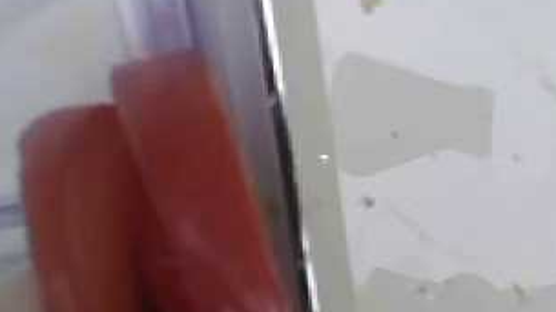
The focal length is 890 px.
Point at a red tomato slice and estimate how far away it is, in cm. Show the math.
Position in the image: (82, 190)
Edges: (42, 299), (141, 283)
Apparent size = sqrt((141 - 42)**2 + (299 - 283)**2) = 100 px
Physical size ~ 1.2 cm
Depth = focal length * physical size / apparent size = 890 * 1.2 / 100 = 10.7 cm
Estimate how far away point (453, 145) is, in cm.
16.1
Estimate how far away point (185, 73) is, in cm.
11.6
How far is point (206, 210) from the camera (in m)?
0.105
